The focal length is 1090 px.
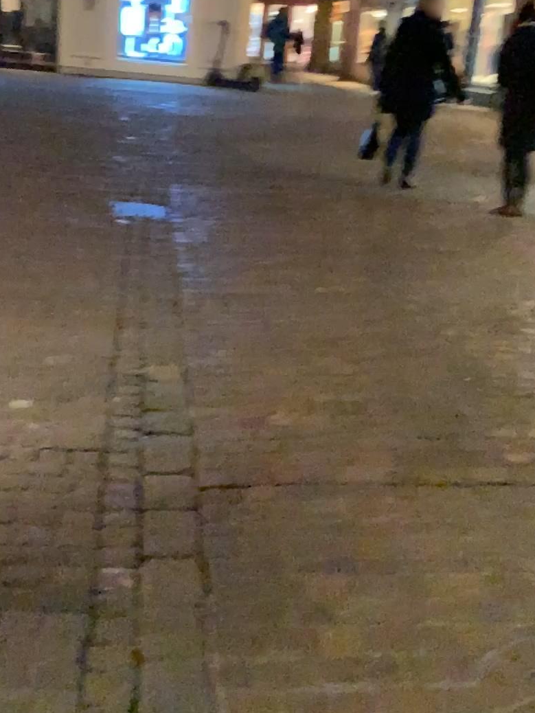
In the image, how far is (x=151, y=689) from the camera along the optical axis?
216 centimetres

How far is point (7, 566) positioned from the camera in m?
2.57

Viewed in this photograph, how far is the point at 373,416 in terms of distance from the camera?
374 cm

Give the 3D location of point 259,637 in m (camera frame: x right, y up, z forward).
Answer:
(-0.02, -0.61, 2.37)

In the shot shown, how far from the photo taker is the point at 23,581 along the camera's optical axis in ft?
8.24

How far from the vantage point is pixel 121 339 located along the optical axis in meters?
4.38

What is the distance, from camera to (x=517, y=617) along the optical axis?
2530 millimetres

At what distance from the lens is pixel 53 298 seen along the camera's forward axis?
4.84 m

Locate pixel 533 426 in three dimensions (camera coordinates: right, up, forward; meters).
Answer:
(0.92, -0.24, 3.79)

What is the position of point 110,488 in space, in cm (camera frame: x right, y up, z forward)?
(-44, -37, 304)

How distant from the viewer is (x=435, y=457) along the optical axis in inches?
135

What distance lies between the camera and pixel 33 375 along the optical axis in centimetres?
386
